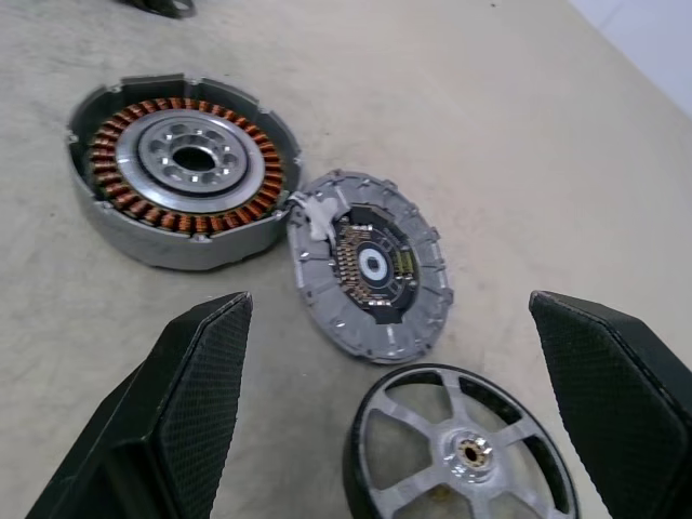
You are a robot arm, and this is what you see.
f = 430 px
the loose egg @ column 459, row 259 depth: not in frame
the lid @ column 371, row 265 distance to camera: 18.9 centimetres
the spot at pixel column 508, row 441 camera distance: 15.9 centimetres
